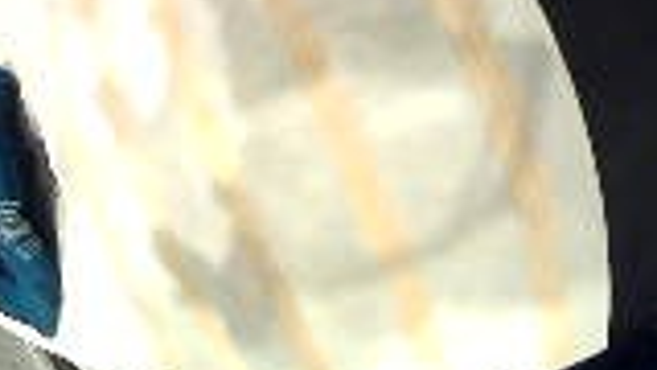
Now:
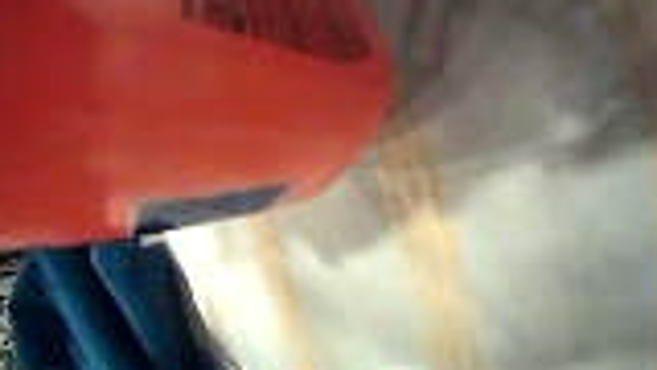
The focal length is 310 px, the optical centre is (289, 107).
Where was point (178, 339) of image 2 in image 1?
[9, 114]
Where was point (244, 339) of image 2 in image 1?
[39, 90]
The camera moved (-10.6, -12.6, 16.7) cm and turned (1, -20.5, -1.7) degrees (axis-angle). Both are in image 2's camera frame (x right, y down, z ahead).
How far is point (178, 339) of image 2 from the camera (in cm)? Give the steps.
Same point in image 1: (9, 114)
Lens distortion: too large to triangulate
Estimated depth ≈ 14.4 cm
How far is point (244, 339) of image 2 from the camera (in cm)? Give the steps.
Same point in image 1: (39, 90)
Lens distortion: too large to triangulate
Estimated depth ≈ 12.5 cm
